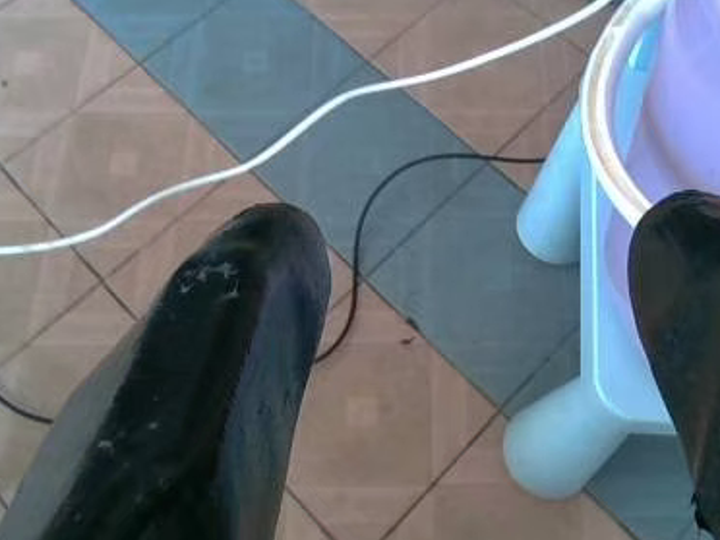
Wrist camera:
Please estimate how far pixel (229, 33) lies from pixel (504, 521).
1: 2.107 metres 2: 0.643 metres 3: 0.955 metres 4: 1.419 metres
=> 2: 0.643 metres
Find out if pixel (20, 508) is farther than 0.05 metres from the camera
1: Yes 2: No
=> 1: Yes
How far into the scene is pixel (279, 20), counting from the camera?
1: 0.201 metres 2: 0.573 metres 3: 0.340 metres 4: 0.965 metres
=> 4: 0.965 metres
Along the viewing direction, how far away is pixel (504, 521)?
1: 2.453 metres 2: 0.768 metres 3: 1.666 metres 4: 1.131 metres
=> 2: 0.768 metres
